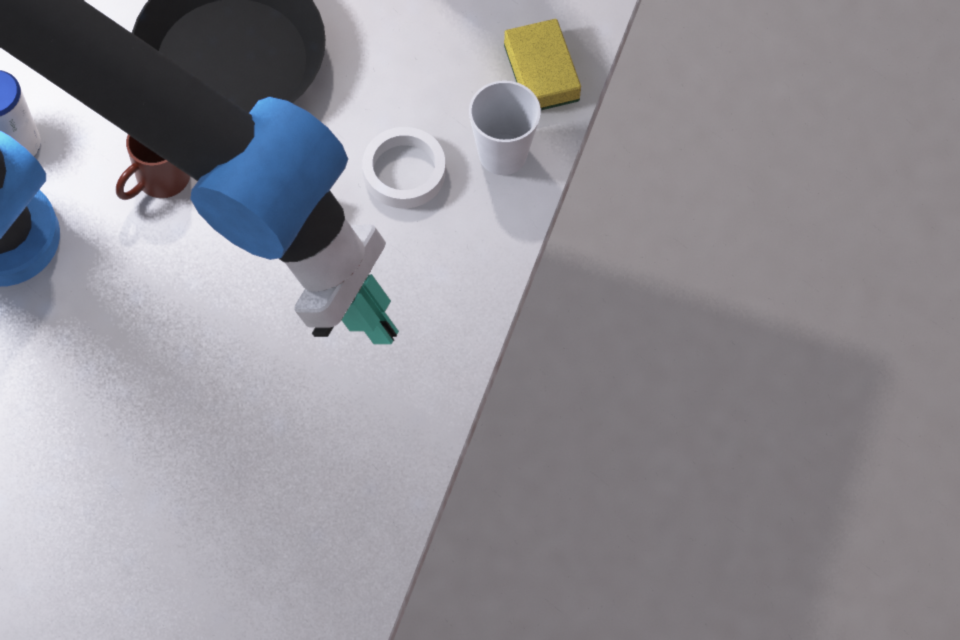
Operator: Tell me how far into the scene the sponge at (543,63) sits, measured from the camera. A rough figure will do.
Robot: It's 2.3 m away.
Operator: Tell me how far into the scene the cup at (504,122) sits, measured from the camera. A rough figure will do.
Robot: It's 2.3 m away.
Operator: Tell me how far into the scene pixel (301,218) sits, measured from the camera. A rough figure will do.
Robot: It's 1.7 m away.
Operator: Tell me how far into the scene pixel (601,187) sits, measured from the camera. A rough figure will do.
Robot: It's 3.2 m away.
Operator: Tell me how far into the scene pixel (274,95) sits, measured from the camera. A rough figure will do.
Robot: It's 2.3 m away.
